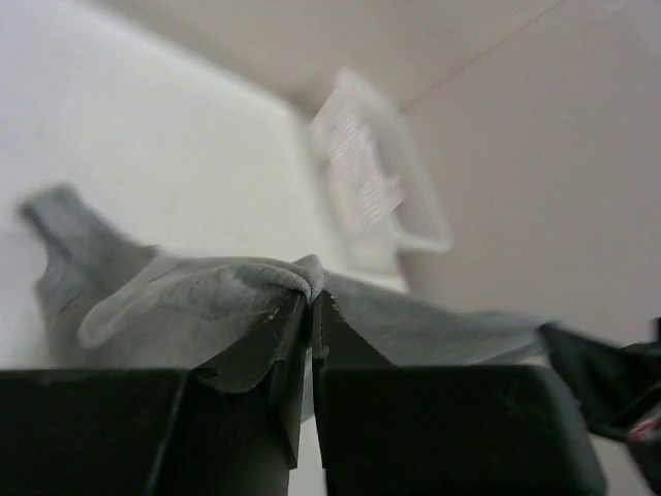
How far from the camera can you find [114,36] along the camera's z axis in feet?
1.71

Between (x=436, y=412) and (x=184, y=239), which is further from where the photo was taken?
(x=184, y=239)

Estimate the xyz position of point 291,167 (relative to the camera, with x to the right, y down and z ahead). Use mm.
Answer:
(-56, -154, 724)

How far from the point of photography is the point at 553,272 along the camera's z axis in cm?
71.6

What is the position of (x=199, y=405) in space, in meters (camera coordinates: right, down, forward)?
(-0.011, 0.013, 0.036)

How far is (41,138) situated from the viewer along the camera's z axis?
0.39 m

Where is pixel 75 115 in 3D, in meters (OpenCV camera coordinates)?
(-0.264, -0.148, 0.427)

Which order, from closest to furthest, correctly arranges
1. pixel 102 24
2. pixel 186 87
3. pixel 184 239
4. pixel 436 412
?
pixel 436 412 → pixel 184 239 → pixel 102 24 → pixel 186 87

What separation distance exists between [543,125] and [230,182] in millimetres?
583

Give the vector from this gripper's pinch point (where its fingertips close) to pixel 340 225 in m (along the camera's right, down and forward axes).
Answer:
(0.037, -0.068, 0.588)

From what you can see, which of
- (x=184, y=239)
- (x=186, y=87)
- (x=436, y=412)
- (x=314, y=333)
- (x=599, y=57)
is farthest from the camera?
(x=599, y=57)

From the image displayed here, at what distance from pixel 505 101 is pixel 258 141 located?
0.49 metres

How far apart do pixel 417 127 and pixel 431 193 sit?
0.515ft

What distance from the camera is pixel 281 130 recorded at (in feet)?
2.47

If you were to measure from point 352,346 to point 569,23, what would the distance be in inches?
34.92

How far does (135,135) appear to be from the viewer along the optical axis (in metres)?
0.48

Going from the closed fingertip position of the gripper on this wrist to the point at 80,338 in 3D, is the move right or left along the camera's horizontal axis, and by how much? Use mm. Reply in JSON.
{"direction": "left", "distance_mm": 187}

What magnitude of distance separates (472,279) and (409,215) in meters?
0.19

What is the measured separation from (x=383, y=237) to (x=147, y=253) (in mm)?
390

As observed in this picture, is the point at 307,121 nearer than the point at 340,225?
No

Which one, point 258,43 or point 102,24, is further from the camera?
point 258,43

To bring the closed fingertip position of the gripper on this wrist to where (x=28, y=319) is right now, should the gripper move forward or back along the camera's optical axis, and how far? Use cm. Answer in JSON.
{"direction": "forward", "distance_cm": 16.4}

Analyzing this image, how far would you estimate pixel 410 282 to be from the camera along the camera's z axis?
0.89 meters

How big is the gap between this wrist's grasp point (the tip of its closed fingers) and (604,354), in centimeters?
30.5

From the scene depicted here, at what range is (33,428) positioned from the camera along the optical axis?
0.03 m

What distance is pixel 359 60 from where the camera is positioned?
2.359 ft

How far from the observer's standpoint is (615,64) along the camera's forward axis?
2.214 feet
